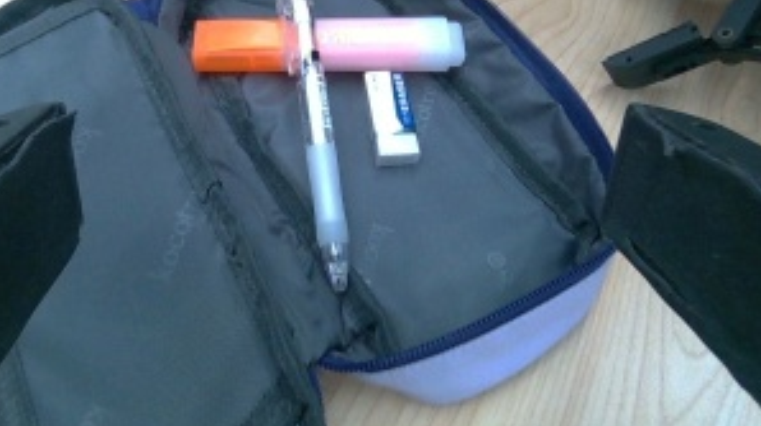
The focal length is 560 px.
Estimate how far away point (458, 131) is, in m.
0.243
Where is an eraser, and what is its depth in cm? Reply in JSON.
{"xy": [391, 118], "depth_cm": 23.4}
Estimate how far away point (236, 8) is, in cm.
27.5
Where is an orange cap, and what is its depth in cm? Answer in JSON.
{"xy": [241, 47], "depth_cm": 24.3}
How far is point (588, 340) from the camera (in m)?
0.206
